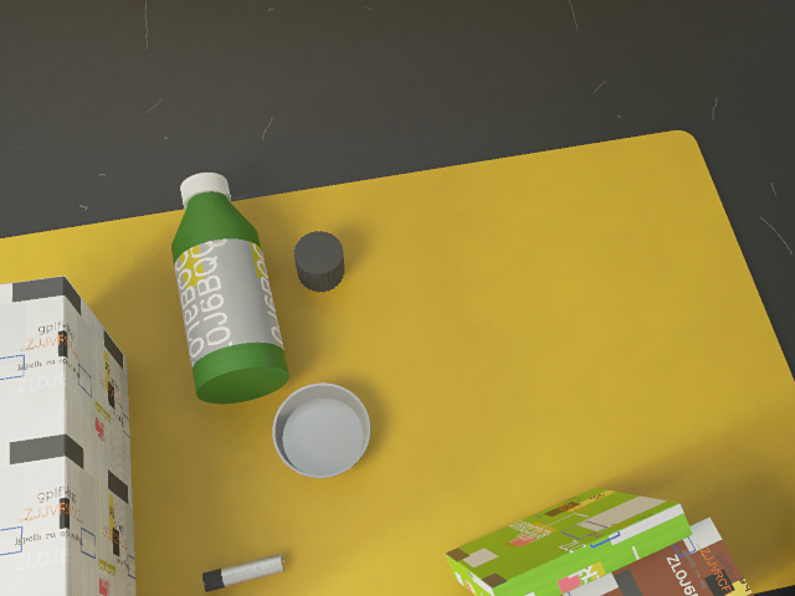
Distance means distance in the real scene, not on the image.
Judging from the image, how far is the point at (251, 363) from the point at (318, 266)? 8.5 cm
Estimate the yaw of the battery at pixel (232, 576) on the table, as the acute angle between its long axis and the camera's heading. 74°
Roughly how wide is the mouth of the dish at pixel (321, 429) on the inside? 5.4 cm
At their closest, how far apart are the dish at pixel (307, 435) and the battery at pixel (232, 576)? 4.4 cm
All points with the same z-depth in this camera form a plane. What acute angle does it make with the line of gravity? 65°
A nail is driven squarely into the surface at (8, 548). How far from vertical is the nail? 0°
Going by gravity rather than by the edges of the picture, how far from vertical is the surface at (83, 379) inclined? 0°
